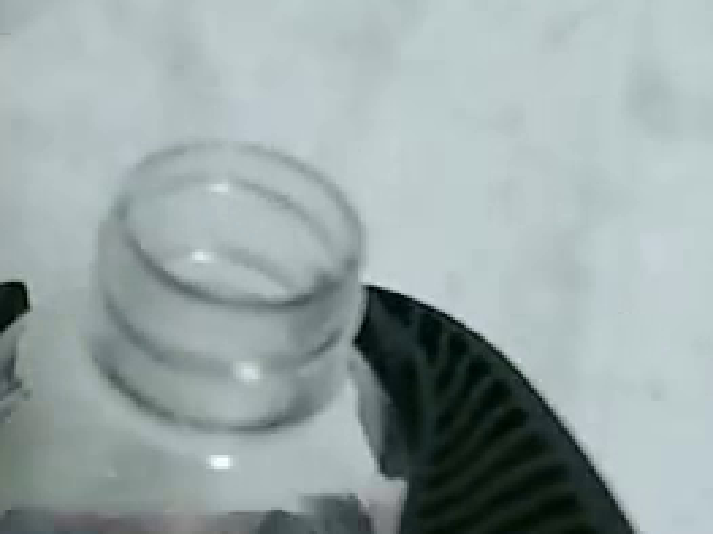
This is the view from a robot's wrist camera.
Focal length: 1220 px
Find the real distance, not the image one, between the spot at x=193, y=66 and the spot at x=475, y=139. Use centimetres.
Answer:
4.7 cm
What's the 3D distance the spot at x=627, y=158 to the spot at x=586, y=139, in centimetres?
Answer:
0.8 cm
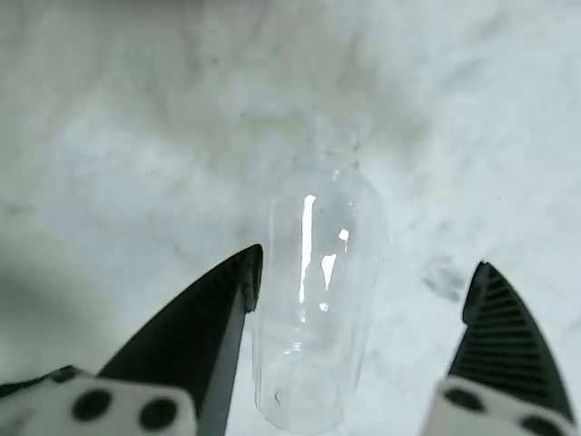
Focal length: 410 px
Find the real distance, not the image one, between the spot at x=438, y=14 and the spot at x=238, y=74. Use centimetres.
Answer:
7.0 cm
What's the 3D distance the spot at x=446, y=221 to the spot at x=437, y=304, in centimetres?
Answer:
3.9 cm
